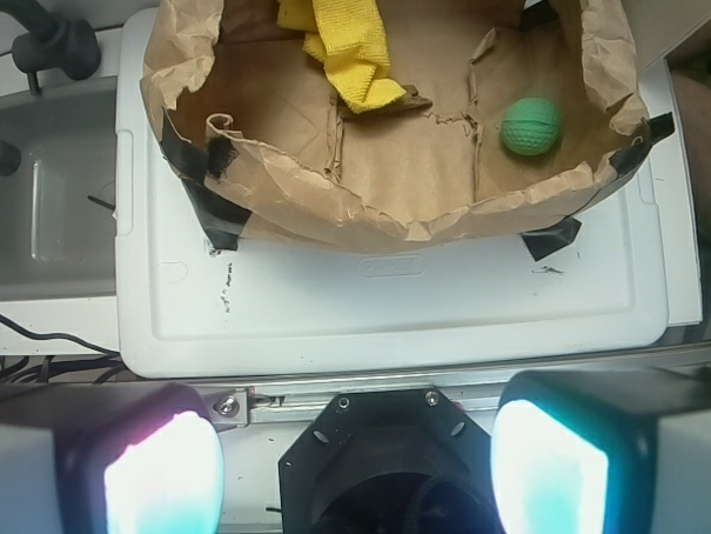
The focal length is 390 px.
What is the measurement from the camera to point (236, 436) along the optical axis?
10.82 inches

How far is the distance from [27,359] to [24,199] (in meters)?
0.135

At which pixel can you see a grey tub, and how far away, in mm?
(54, 194), 304 mm

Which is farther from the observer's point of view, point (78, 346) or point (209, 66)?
point (78, 346)

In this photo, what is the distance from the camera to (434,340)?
0.282 m

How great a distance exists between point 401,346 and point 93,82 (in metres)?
0.326

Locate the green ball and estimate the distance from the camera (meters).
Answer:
[531, 127], 0.257 meters

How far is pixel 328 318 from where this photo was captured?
0.925ft

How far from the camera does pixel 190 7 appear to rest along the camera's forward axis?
0.178 metres

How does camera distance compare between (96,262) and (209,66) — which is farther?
(96,262)

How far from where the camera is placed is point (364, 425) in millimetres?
241

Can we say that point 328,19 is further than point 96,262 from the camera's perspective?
No

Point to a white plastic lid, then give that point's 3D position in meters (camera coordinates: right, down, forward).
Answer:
(394,301), at (0.028, 0.025, 0.284)

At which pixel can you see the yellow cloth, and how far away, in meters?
(342, 37), 0.242 meters

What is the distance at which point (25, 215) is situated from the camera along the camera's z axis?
0.301 m

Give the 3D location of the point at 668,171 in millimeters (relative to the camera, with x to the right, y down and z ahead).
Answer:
(248, -76, 295)

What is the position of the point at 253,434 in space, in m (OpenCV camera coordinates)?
(-0.074, 0.122, 0.275)

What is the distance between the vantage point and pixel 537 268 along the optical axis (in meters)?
0.288

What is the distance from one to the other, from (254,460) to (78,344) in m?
0.162

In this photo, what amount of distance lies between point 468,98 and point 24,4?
0.329m

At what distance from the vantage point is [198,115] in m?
0.191
